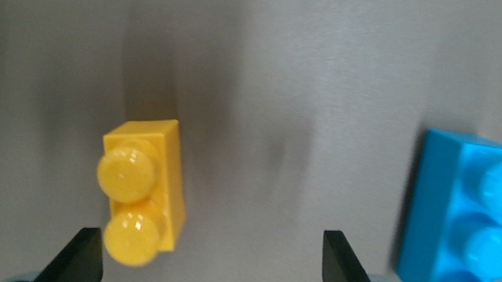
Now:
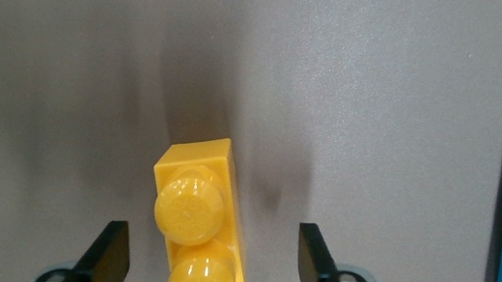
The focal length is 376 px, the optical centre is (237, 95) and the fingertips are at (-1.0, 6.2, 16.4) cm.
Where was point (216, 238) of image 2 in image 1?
[149, 200]
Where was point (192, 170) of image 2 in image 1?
[134, 142]
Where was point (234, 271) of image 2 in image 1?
[161, 228]
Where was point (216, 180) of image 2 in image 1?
[153, 151]
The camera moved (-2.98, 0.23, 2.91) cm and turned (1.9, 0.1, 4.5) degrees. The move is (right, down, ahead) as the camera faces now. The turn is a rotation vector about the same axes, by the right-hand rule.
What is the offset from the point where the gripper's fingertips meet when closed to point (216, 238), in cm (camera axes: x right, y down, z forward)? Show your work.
In image 1: (149, 200)
Lens distortion: small
Without the rotation = (149, 200) rotated by (-1.9, -0.1, -4.5) degrees = (157, 220)
Shift in x = 157 - 216 = -59 px
Pixels from centre = 157 - 237 = -80 px
Depth = (focal length · move right - pixels from centre · move ahead) / shift = (376 · (-2.98) - (-80) · 2.91) / (-59) = (-1120.48 - (-232.8)) / (-59) = -887.68 / (-59) = 15.0 cm
Right of the camera = (x - centre x) · depth / focal length = (216 - 237) · 15.0 / 376 = -0.8 cm
Down from the camera = (y - centre y) · depth / focal length = (238 - 95) · 15.0 / 376 = 5.7 cm
Offset = (right, down, depth) - fingertips = (-0.8, 5.7, 15.0) - (-1.0, 6.2, 16.4) = (0.2, -0.5, -1.4) cm
Between the fingers? yes
